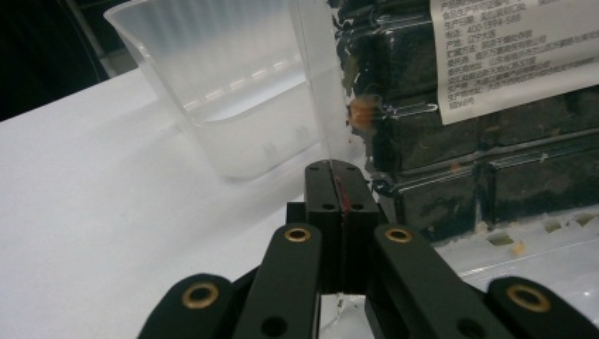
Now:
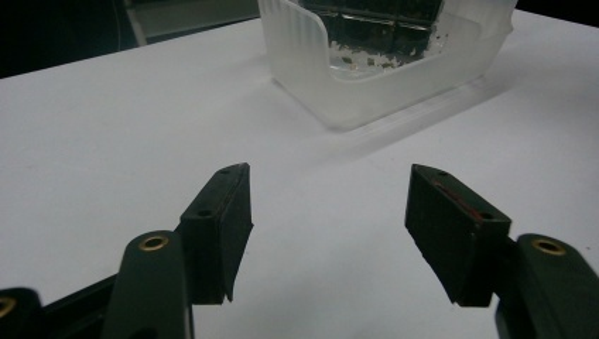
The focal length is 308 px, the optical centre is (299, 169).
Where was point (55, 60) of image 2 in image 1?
hidden
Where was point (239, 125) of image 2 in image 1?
[117, 194]
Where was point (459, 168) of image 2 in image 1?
hidden
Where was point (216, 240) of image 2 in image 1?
on the gripper
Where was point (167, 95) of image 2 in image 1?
[46, 166]
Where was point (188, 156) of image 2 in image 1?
[38, 253]
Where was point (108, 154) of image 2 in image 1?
out of view
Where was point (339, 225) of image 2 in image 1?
out of view
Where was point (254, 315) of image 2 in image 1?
out of view
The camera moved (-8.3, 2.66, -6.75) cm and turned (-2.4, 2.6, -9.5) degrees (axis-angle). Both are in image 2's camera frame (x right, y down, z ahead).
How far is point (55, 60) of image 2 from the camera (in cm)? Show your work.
Match in image 1: hidden, so can't triangulate
Depth ≈ 131.4 cm
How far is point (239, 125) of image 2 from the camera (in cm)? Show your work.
Match in image 1: (117, 194)
Lens distortion: small
With the camera's turn undone = (117, 194) rotated by (2.4, -2.6, 9.5) degrees = (97, 149)
Shift in x = 97 - 239 = -142 px
Pixels from centre = 97 - 299 = -202 px
Depth = (focal length * move right - pixels from centre * move ahead) / shift = (308 * (-8.3) - (-202) * (-6.75)) / (-142) = (-2556.4 - 1363.5) / (-142) = -3919.9 / (-142) = 27.6 cm
